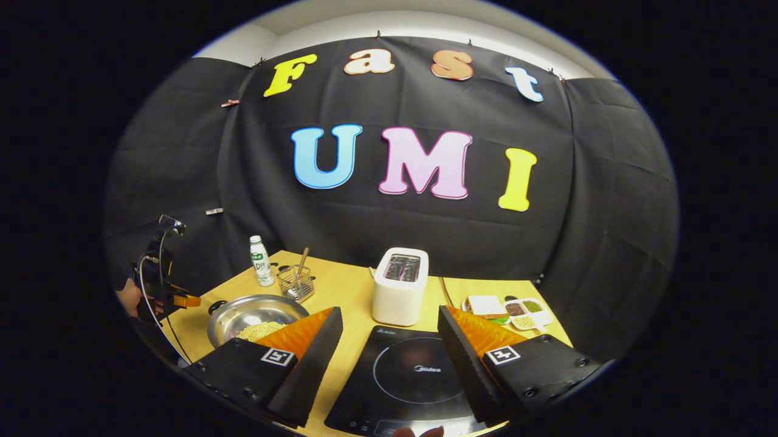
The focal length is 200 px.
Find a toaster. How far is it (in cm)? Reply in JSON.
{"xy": [399, 284], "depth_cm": 44.1}
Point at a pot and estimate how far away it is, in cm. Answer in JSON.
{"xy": [252, 321], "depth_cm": 37.5}
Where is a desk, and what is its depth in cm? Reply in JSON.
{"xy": [341, 284], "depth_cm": 69.1}
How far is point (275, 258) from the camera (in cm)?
84.6
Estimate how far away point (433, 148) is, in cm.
77.6
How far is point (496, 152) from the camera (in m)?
0.735
